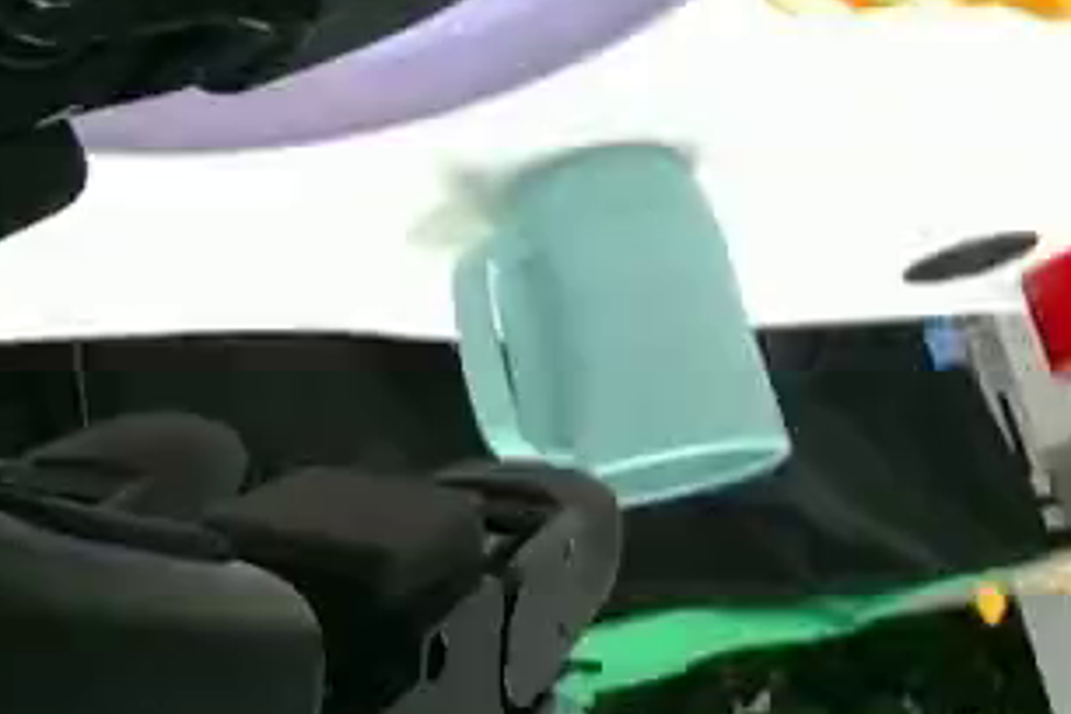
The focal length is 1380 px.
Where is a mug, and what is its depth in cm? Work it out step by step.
Position in the image: (610, 355)
Edge pixels: (466, 377), (736, 290)
Apparent size = sqrt((736 - 466)**2 + (377 - 290)**2) = 284 px
Real size ~ 8.3 cm
Distance from the camera = focal length * real size / apparent size = 1380 * 8.3 / 284 = 40.3 cm
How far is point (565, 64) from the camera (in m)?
0.293
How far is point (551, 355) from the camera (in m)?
0.388
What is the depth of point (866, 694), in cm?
392.8
